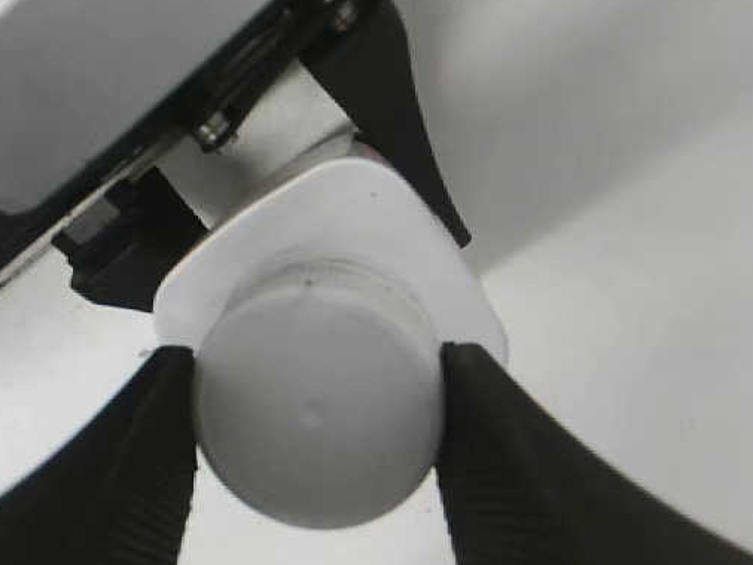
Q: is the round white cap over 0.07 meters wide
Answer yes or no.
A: no
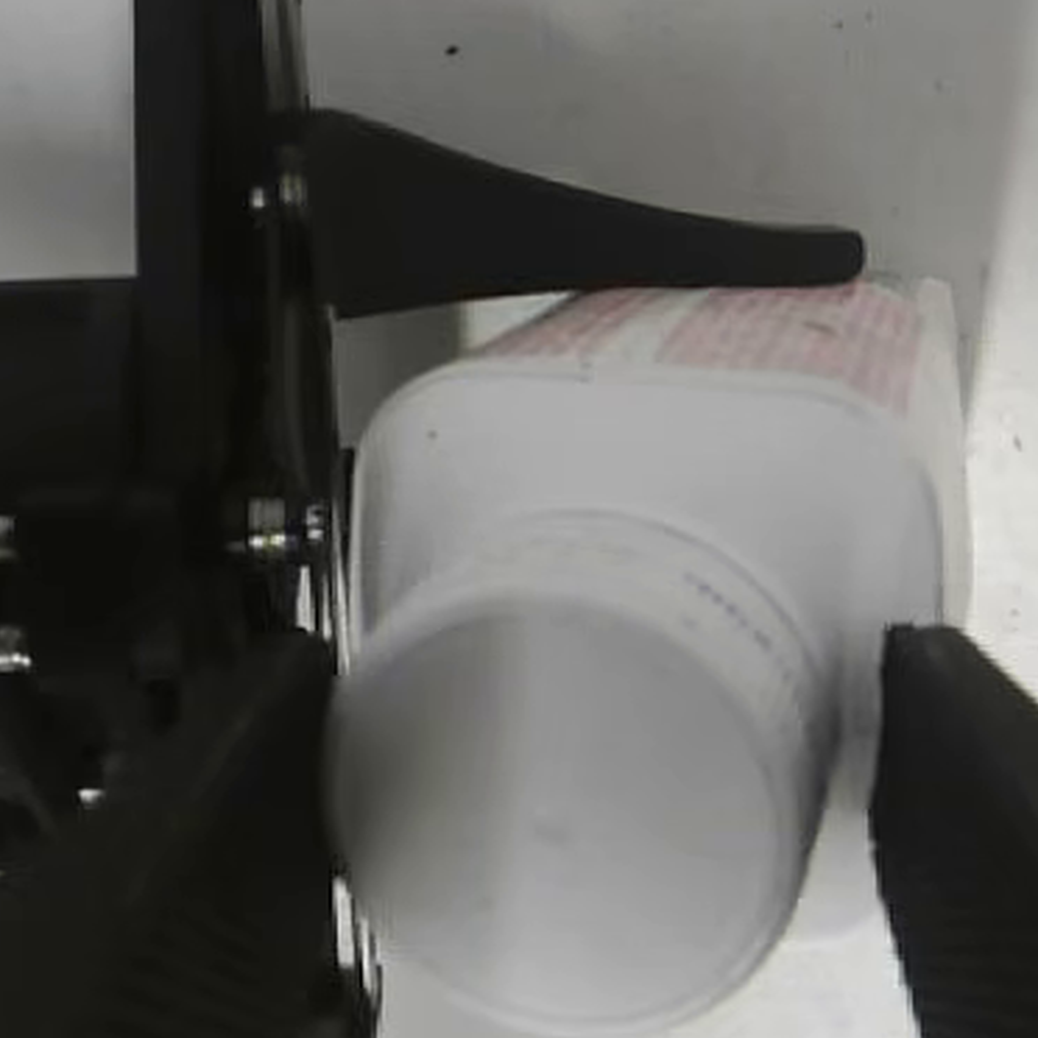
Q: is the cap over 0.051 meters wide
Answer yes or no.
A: no
